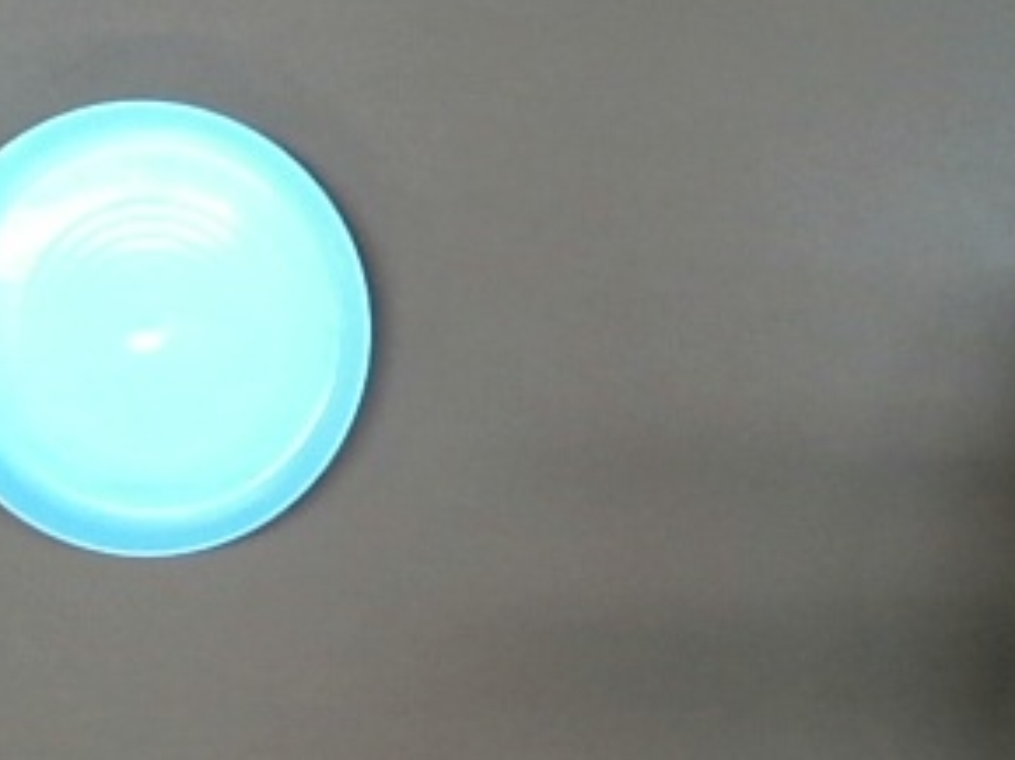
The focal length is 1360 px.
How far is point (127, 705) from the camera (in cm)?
59.0
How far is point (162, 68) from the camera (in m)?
0.561
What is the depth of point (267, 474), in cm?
57.1
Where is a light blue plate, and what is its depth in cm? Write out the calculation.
Pixel: (141, 288)
Endpoints: (143, 103), (143, 555)
Span in pixels = 555 - 103 = 452 px
True span ~ 18.6 cm
Distance from the camera = focal length * true span / span in pixels = 1360 * 18.6 / 452 = 56.0 cm
